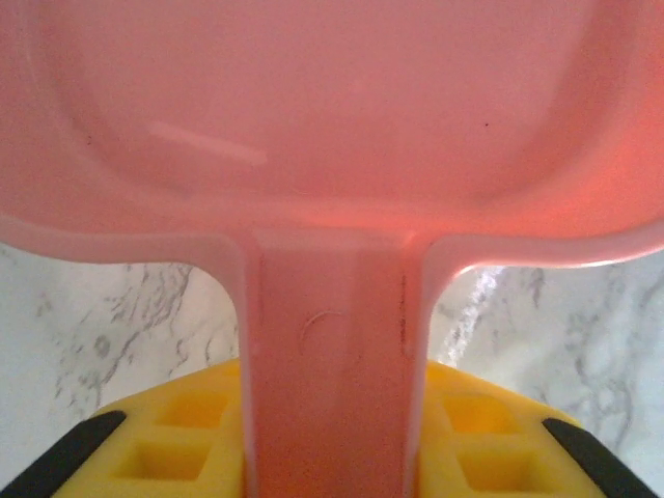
pixel column 242, row 193 distance from viewpoint - 92 millimetres.
depth at pixel column 264, row 88 - 89 millimetres.
camera-to-pixel column 485, row 340 distance - 108 millimetres.
pixel column 147, row 419 range from camera - 61 millimetres.
pixel column 643, row 435 camera depth - 116 millimetres.
pixel column 357, row 93 ↔ pixel column 147, row 419 distance - 75 millimetres.
pixel column 72, row 183 depth from viewpoint - 78 millimetres.
pixel column 357, row 93 distance to camera - 90 millimetres.
